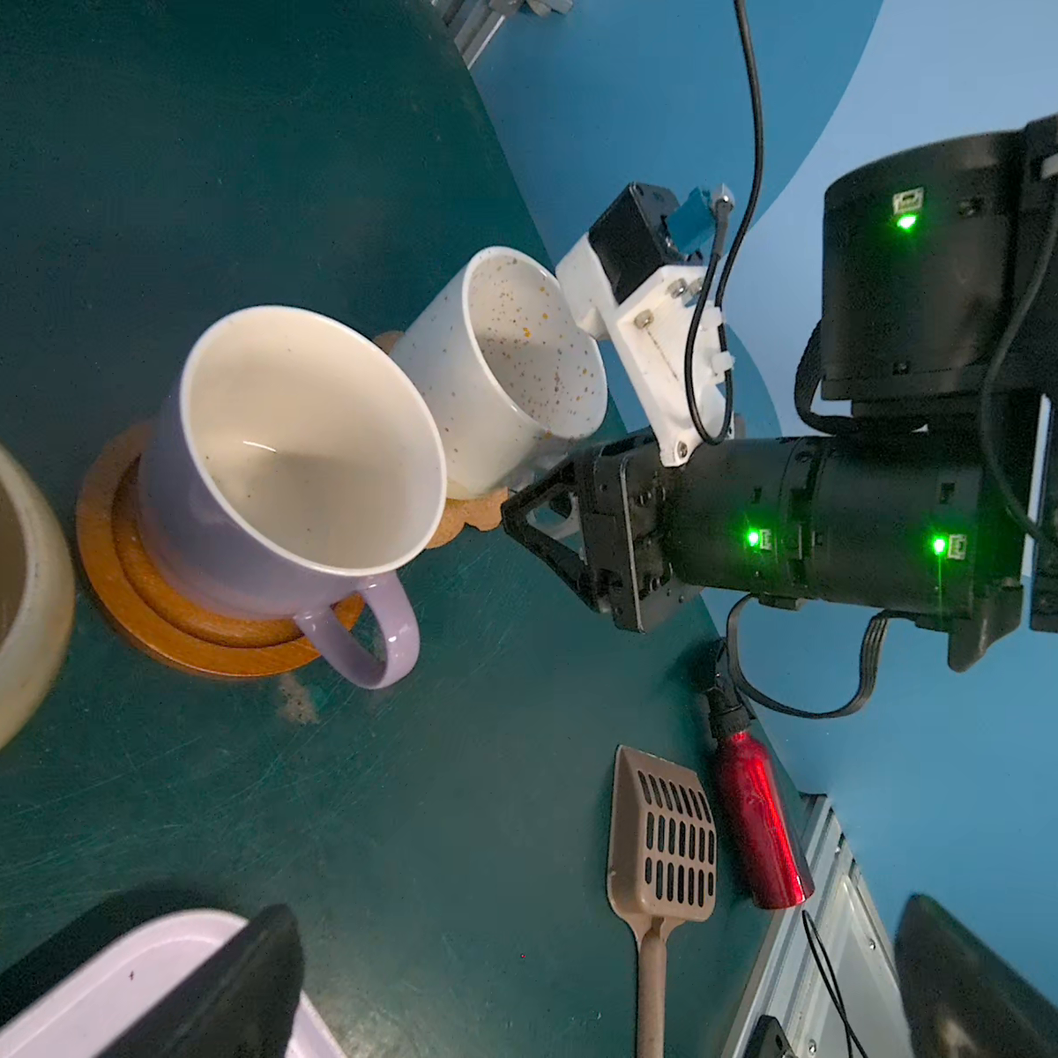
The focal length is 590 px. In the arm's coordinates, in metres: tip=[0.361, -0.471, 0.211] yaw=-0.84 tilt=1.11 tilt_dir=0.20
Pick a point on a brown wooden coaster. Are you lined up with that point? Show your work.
Brown wooden coaster: at (194, 631)
Going straight down, the gripper lands at: (214, 898)
Gap right in the image ≈ -0.030 m
Gap up in the image ≈ 0.087 m
Image right, in the arm's axes = (cos(yaw), sin(yaw)) = (cos(-0.84), sin(-0.84)) = (0.667, -0.745)
Image up, in the arm's axes = (-sin(yaw), cos(yaw)) = (0.745, 0.667)
Move = gap right × image right + gap up × image up = -0.030 × (0.667, -0.745) + 0.087 × (0.745, 0.667) = (0.045, 0.080) m
Target = tip + move = (0.361, -0.471) + (0.045, 0.080) = (0.406, -0.391) m
Length of the move = √(0.045² + 0.080²) = 0.092 m
Lined up (within 0.02 m)? 0.092 ≥ 0.02, so no
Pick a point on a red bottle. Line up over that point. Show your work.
Red bottle: at (758, 825)
Going straight down, the gripper lands at: (214, 898)
Gap right in the image ≈ 0.336 m
Gap up in the image ≈ 0.032 m
Image right, in the arm's axes = (cos(yaw), sin(yaw)) = (cos(-0.84), sin(-0.84)) = (0.667, -0.745)
Image up, in the arm's axes = (-sin(yaw), cos(yaw)) = (0.745, 0.667)
Move = gap right × image right + gap up × image up = 0.336 × (0.667, -0.745) + 0.032 × (0.745, 0.667) = (0.248, -0.229) m
Target = tip + move = (0.361, -0.471) + (0.248, -0.229) = (0.609, -0.700) m
Length of the move = √(0.248² + (-0.229)²) = 0.338 m
Lined up already (within 0.02 m)? 0.338 ≥ 0.02, so no
